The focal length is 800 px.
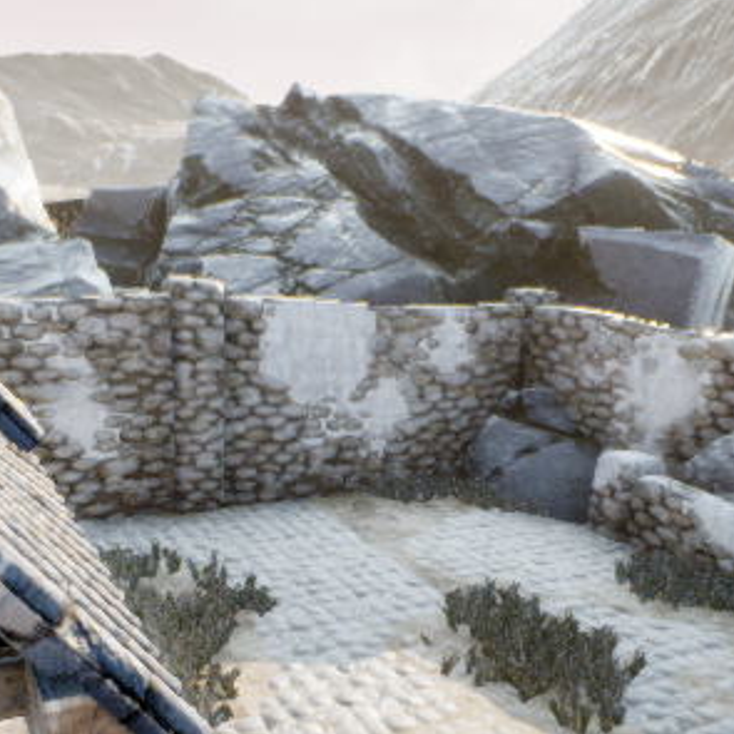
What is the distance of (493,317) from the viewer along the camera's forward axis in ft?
44.9

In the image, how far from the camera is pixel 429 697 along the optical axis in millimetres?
6871

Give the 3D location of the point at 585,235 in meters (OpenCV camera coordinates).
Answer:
(4.06, -2.28, 15.91)

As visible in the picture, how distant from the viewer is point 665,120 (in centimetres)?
8362

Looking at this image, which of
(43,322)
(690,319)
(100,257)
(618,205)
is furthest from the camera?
(100,257)

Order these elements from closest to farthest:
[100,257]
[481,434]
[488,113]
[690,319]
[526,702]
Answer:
1. [526,702]
2. [481,434]
3. [690,319]
4. [488,113]
5. [100,257]

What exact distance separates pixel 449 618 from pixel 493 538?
3062mm

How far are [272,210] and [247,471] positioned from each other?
8046mm

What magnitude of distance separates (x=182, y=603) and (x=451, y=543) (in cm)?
433

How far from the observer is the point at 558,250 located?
16.6 m

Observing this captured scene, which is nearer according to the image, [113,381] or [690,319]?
[113,381]

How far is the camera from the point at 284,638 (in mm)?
7803

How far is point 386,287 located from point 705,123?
73.7m

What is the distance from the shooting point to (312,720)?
251 inches

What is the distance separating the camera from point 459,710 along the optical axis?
670 cm

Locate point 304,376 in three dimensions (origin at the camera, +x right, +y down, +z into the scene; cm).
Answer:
(-94, 23, 1212)

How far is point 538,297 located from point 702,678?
301 inches

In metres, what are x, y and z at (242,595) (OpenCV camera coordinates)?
(-1.39, 2.56, 8.51)

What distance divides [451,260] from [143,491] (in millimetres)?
9018

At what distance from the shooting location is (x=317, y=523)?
11313 mm

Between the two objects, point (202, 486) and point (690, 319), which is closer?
point (202, 486)

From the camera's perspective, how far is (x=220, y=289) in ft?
36.6
